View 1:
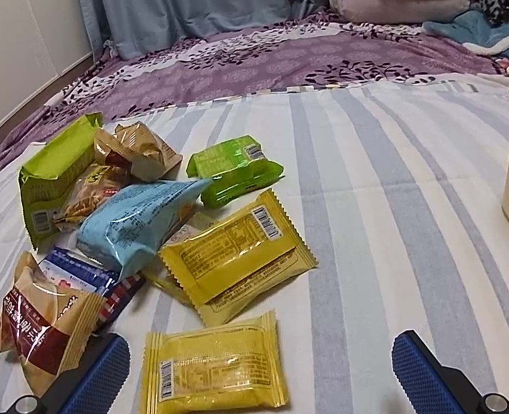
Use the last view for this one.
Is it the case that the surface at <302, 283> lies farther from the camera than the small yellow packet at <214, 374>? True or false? True
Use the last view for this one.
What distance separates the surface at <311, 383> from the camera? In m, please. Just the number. 0.139
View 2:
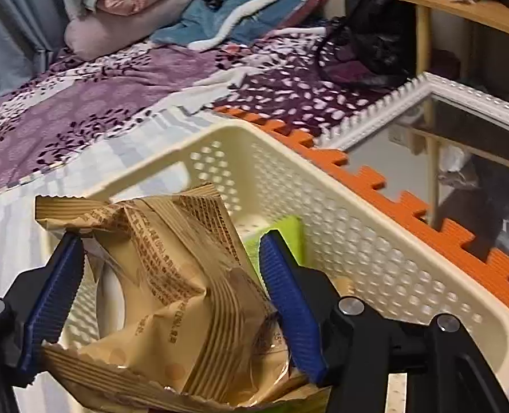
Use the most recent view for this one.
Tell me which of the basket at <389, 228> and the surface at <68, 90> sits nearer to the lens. basket at <389, 228>
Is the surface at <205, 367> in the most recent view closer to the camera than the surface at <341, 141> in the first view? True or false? True
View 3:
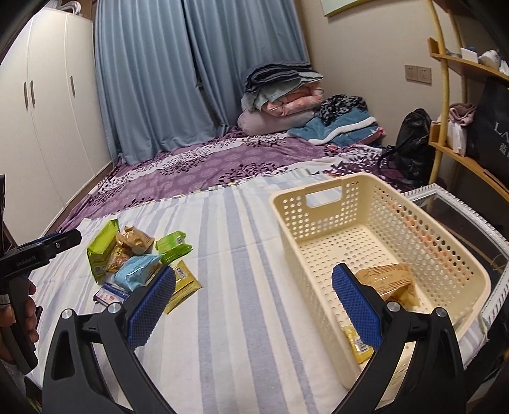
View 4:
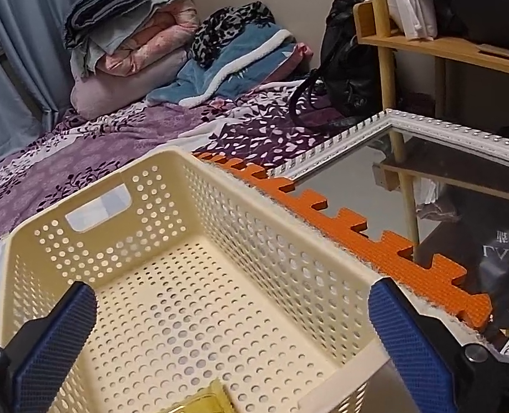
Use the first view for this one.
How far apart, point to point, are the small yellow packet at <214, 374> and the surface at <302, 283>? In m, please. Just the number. 0.076
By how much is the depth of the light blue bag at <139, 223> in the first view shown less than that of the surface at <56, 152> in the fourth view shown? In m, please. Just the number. 0.922
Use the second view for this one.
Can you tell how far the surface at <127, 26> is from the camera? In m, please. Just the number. 1.143
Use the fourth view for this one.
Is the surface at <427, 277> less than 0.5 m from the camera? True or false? True
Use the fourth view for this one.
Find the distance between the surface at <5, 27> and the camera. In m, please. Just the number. 1.069
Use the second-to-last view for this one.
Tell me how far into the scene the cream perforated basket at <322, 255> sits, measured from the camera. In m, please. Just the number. 0.304
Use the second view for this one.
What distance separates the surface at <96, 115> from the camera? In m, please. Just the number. 0.850
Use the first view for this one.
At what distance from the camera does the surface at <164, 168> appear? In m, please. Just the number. 0.260
